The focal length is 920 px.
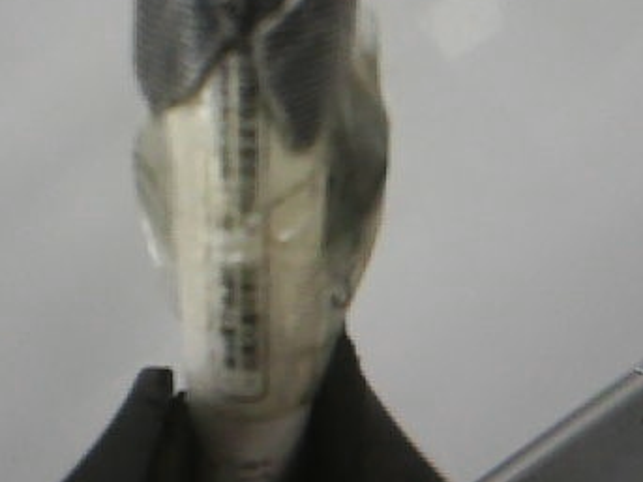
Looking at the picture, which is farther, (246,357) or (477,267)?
(477,267)

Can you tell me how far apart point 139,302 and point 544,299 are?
15.6 centimetres

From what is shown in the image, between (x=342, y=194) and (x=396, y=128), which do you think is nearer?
(x=342, y=194)

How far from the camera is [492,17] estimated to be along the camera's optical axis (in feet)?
0.853

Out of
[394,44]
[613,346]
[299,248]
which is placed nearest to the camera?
[299,248]

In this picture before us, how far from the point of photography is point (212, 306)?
0.317 ft

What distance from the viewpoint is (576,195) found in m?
0.317

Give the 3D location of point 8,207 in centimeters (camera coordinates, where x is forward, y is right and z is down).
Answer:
(22.5, -7.8, -0.8)

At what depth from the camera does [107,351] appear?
0.266 meters

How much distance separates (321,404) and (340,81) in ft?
0.135

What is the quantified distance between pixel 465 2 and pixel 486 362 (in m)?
0.148

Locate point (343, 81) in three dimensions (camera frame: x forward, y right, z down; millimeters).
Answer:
(90, 2, -16)

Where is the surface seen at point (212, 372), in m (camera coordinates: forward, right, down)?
(0.102, -0.012, 0.015)

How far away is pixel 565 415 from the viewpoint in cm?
39.2

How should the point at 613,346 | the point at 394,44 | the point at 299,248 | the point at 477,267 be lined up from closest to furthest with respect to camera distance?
1. the point at 299,248
2. the point at 394,44
3. the point at 477,267
4. the point at 613,346

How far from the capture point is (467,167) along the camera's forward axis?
0.289 meters

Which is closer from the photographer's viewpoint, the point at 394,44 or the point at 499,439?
the point at 394,44

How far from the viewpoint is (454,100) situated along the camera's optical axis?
271 millimetres

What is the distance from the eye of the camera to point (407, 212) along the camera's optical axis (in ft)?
0.947

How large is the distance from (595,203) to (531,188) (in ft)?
0.102

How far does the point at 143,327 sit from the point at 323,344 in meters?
0.172

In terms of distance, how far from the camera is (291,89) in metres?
0.083
